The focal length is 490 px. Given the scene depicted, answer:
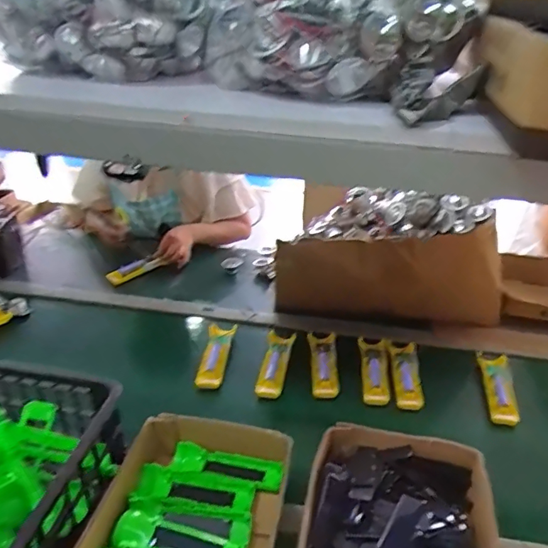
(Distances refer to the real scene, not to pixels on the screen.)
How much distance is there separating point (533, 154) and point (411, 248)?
564 mm

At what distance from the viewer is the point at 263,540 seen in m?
0.63

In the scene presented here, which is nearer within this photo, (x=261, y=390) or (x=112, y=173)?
(x=261, y=390)

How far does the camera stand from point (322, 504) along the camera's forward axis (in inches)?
24.65

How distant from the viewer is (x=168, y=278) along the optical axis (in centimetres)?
122.2

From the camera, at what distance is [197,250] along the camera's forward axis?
1256mm

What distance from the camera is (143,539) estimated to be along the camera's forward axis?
625 mm

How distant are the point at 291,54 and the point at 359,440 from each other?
539 mm

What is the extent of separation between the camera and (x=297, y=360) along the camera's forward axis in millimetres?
943

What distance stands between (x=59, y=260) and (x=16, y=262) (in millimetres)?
94

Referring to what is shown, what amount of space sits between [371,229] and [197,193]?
527mm

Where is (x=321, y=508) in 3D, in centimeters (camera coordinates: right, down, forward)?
(6.1, 29.5, 62.3)

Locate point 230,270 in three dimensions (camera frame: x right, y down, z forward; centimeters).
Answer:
(-10.9, -1.0, 124.6)

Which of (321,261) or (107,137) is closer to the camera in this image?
(107,137)

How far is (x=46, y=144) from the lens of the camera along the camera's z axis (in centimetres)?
48.3

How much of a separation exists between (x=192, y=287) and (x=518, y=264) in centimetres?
85.4

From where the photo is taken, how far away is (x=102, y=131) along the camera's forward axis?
1.557 ft

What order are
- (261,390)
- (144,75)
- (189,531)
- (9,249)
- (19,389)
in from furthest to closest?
(9,249), (261,390), (19,389), (189,531), (144,75)

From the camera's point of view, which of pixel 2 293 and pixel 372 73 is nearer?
pixel 372 73

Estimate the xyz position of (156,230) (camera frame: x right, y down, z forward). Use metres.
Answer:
(-0.320, -0.120, 1.353)

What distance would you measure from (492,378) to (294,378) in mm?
375

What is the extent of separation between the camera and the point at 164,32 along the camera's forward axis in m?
0.53

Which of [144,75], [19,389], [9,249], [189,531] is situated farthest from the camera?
[9,249]
